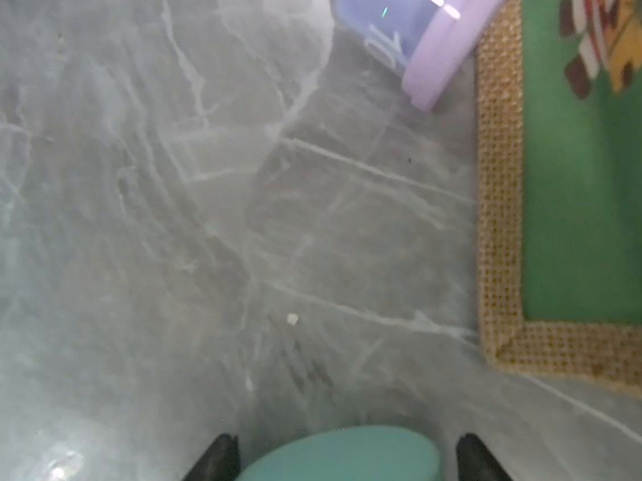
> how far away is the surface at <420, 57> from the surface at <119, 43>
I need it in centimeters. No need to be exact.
9 centimeters
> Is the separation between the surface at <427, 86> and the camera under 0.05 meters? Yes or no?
no
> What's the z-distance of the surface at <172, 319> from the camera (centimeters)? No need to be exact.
10 centimeters
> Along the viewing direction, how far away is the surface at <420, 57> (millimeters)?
87 millimeters
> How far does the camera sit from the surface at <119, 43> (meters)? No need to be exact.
0.11 meters
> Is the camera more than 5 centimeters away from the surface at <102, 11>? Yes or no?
yes
